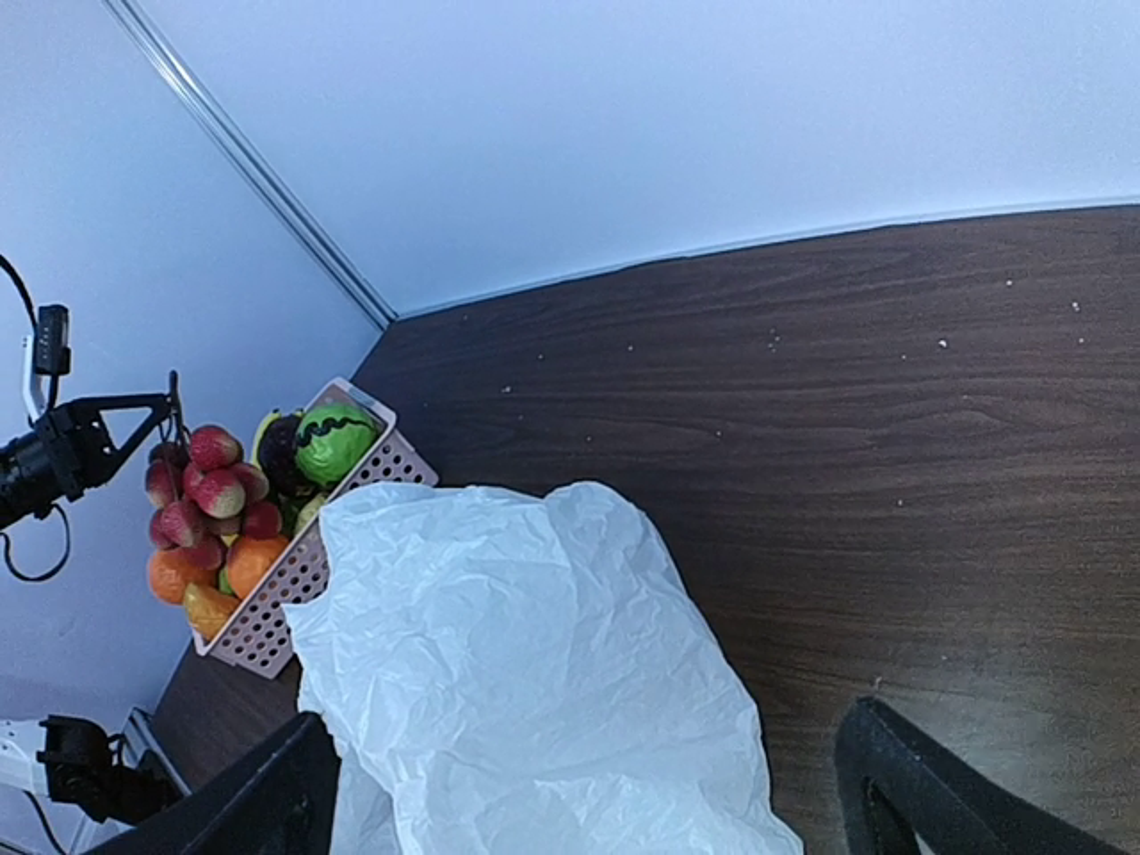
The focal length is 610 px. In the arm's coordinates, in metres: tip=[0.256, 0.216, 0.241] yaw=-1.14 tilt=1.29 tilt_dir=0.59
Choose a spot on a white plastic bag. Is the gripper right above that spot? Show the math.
White plastic bag: at (524, 690)
Spot straight below the gripper: (820, 842)
Gap right in the image ≈ -0.075 m
Gap up in the image ≈ 0.057 m
Image right, in the arm's axes = (cos(yaw), sin(yaw)) = (cos(-1.14), sin(-1.14)) = (0.418, -0.909)
Image up, in the arm's axes = (-sin(yaw), cos(yaw)) = (0.909, 0.418)
Move = gap right × image right + gap up × image up = -0.075 × (0.418, -0.909) + 0.057 × (0.909, 0.418) = (0.020, 0.092) m
Goal = tip + move = (0.256, 0.216) + (0.020, 0.092) = (0.276, 0.308) m
Distance to move = √(0.020² + 0.092²) = 0.094 m
Lined up (within 0.02 m)? 0.094 ≥ 0.02, so no
